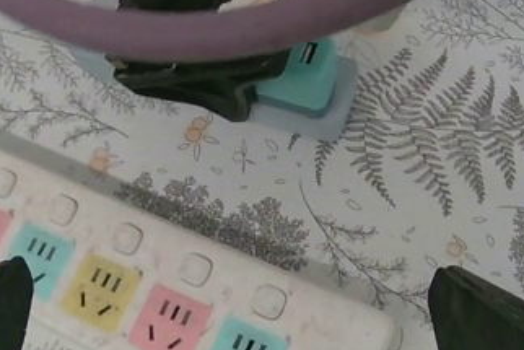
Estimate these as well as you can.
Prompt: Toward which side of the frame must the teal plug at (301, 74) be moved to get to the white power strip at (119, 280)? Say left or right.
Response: left

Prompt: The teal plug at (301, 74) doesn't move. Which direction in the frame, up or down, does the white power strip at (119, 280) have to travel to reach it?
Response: up

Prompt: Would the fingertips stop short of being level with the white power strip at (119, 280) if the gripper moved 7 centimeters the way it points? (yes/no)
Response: yes

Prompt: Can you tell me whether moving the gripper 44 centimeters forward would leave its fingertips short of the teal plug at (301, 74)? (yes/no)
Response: no

